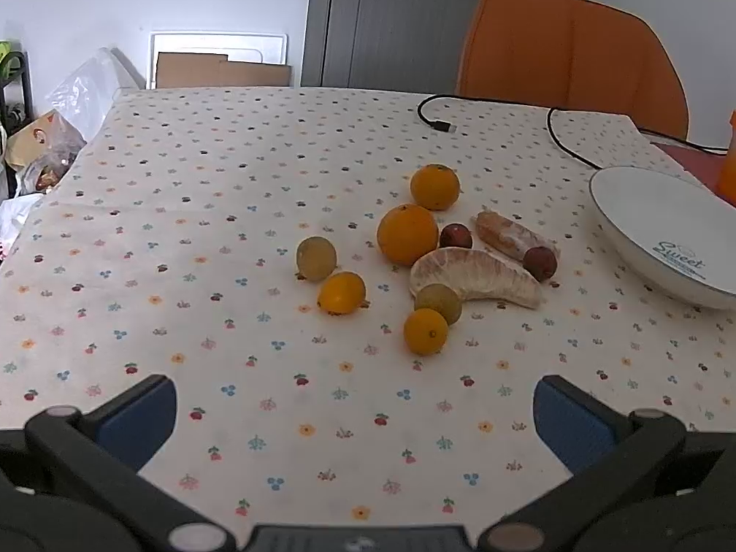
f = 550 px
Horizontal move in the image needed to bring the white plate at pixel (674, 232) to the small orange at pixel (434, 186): left.
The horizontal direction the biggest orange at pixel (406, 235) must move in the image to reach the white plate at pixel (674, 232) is right.
